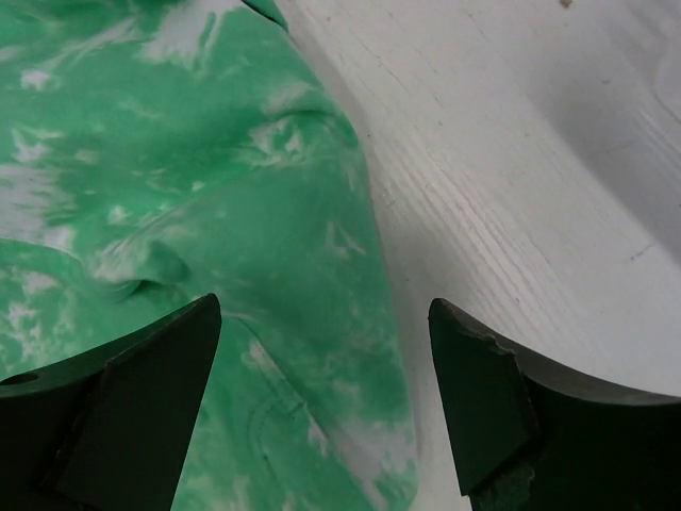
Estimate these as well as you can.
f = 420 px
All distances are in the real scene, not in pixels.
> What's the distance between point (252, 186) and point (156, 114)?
The real-world distance between point (252, 186) and point (156, 114) is approximately 2.4 inches.
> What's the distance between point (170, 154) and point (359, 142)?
The real-world distance between point (170, 154) and point (359, 142) is approximately 3.7 inches.
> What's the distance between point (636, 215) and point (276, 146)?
The real-world distance between point (636, 215) and point (276, 146) is approximately 7.1 inches.
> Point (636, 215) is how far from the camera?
Relative to the camera, point (636, 215) sits at a depth of 7.9 inches.
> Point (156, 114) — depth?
The estimated depth of point (156, 114) from the camera is 7.6 inches.
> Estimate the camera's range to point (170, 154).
The depth of point (170, 154) is 8.0 inches.
